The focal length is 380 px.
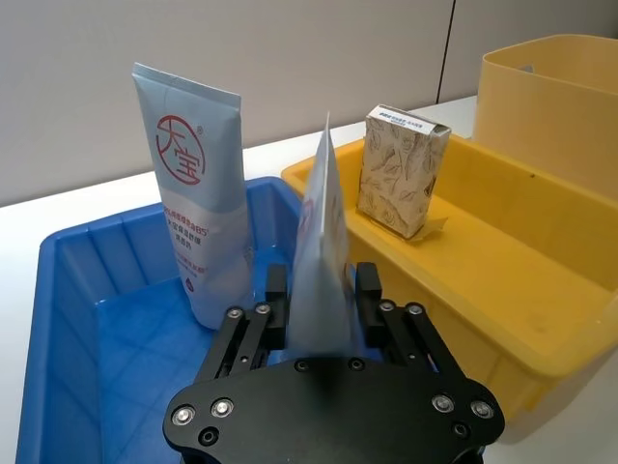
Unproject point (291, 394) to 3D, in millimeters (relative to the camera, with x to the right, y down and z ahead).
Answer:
(-5, 48, 112)

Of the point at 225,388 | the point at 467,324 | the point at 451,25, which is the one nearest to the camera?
the point at 225,388

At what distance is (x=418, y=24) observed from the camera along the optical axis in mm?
551

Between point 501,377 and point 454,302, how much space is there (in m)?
0.048

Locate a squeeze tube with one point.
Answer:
[322, 208]

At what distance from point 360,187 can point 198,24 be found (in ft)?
0.809

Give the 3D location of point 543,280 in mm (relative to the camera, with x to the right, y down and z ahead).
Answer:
(197, 40, 316)

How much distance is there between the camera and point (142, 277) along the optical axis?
0.318m

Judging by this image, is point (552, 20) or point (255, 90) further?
point (552, 20)

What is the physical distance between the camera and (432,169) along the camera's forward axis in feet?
1.053

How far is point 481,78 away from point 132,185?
418 mm

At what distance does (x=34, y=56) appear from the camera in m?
0.345

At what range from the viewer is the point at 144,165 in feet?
1.505

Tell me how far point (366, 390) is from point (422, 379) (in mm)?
18

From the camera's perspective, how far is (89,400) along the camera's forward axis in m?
0.229

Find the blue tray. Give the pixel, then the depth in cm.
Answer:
(87, 320), 27.6 cm

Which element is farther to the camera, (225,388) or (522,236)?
(522,236)

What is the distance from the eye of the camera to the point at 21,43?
1.101 ft

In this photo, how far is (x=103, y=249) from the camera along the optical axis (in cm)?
29.1
